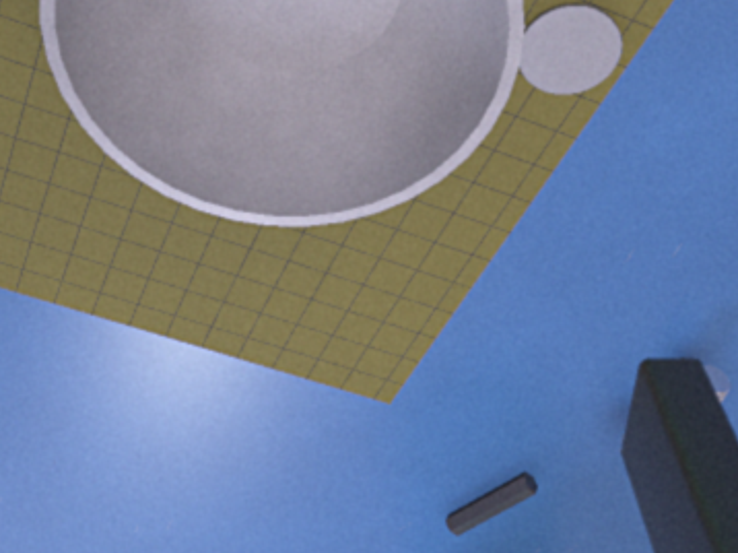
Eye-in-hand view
depth of the bowl located at (x=281, y=11): 10 inches
lens-to-coin located at (x=569, y=48) distance: 10 inches
shallower of the spot at (x=168, y=133) and the spot at (x=42, y=339): the spot at (x=168, y=133)
range to the spot at (x=662, y=161): 12 inches
est. distance the spot at (x=551, y=483) to the bowl located at (x=281, y=11): 9 inches
